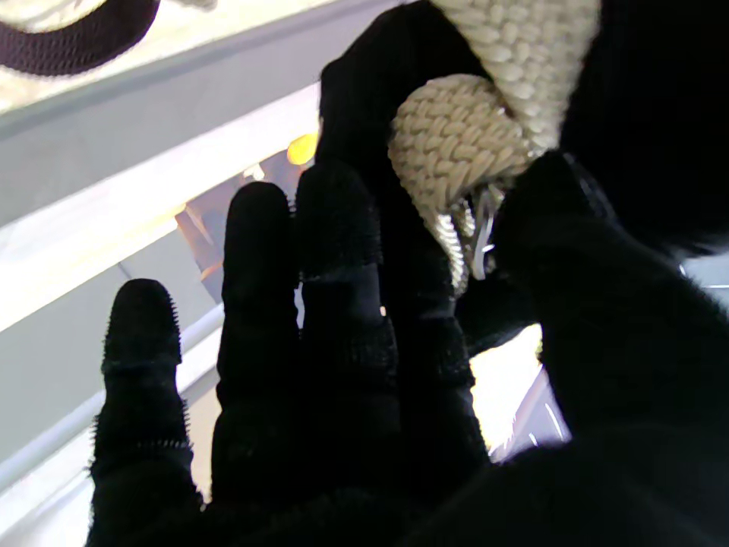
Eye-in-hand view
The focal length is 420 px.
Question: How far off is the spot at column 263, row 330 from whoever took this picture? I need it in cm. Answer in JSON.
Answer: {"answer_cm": 10.2}

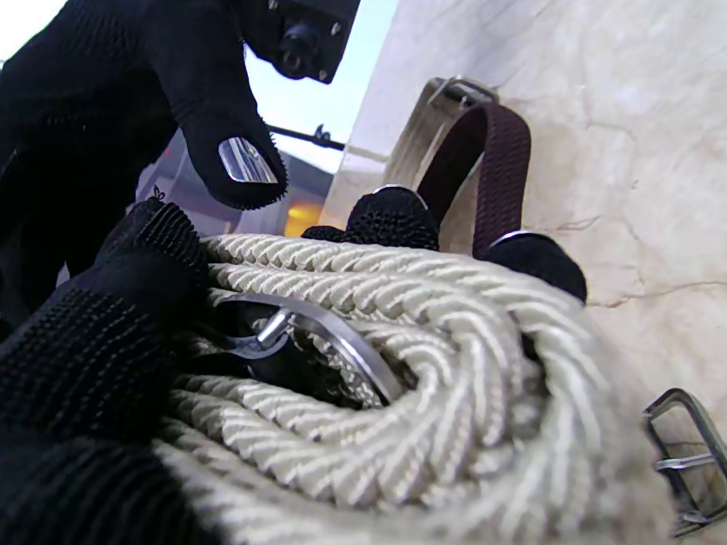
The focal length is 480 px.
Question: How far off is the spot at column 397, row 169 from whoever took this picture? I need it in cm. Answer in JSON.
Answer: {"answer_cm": 46.4}

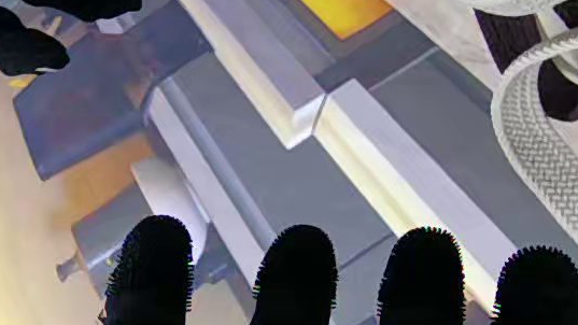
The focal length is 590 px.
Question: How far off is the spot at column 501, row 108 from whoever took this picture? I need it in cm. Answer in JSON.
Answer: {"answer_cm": 32.5}

